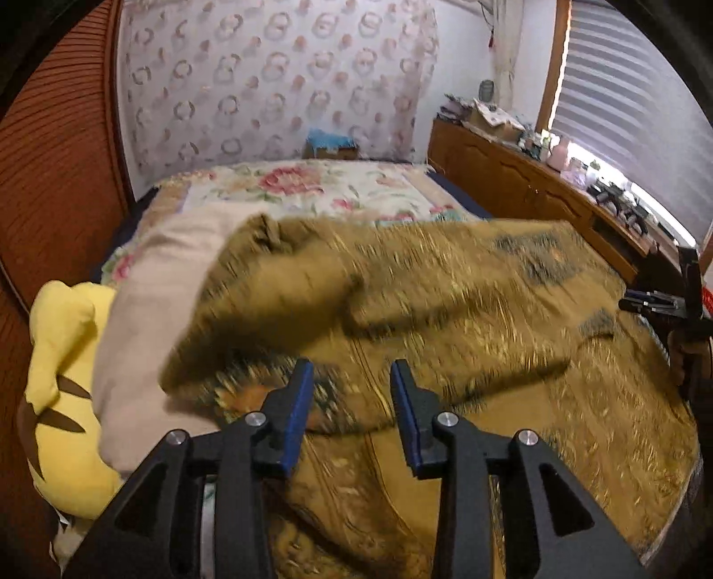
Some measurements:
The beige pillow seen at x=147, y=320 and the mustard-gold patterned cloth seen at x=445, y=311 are 0.229 meters apart.
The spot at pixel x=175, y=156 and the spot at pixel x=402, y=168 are 1.577 meters apart.
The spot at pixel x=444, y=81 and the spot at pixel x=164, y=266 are 2.413 meters apart.
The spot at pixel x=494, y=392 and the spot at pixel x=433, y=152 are 2.358 meters apart.
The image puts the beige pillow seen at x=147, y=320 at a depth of 0.158 meters.
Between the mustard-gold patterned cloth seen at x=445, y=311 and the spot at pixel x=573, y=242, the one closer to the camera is the mustard-gold patterned cloth seen at x=445, y=311.
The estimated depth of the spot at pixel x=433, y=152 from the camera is 2.056 meters.
